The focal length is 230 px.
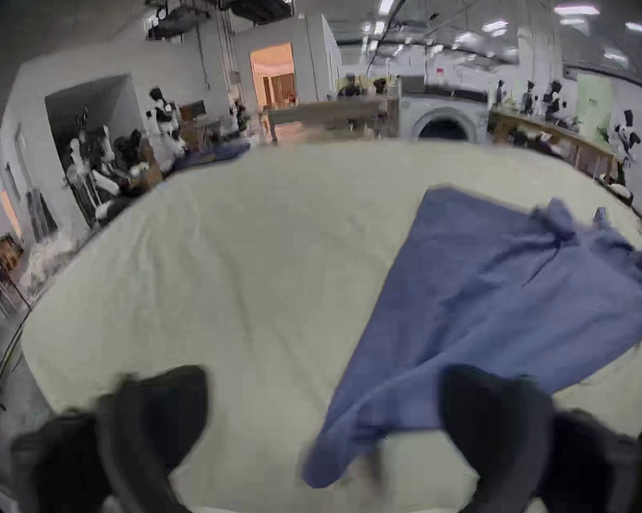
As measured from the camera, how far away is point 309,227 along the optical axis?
36.0 cm

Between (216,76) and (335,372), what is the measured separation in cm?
656.1

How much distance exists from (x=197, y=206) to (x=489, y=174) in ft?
2.52

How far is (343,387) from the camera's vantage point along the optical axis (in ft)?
0.56

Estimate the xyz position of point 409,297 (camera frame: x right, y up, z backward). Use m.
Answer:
(0.094, -0.043, -0.231)

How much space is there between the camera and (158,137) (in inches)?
104.10

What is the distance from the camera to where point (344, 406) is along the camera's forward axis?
0.524 feet

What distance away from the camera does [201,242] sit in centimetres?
36.4

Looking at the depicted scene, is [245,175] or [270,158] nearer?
[245,175]

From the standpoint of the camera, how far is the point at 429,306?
0.706 feet

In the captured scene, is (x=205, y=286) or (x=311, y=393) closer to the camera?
(x=311, y=393)

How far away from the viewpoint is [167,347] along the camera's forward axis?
0.21 metres

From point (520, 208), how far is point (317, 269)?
44.3 centimetres

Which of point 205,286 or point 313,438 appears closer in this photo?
point 313,438

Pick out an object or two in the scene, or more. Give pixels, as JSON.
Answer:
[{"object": "shirt", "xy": [501, 305]}]

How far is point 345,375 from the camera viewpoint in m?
0.18

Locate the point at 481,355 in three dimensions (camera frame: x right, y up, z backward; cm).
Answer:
(11.9, -7.3, -13.3)

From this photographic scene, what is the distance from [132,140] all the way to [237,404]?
475.1cm
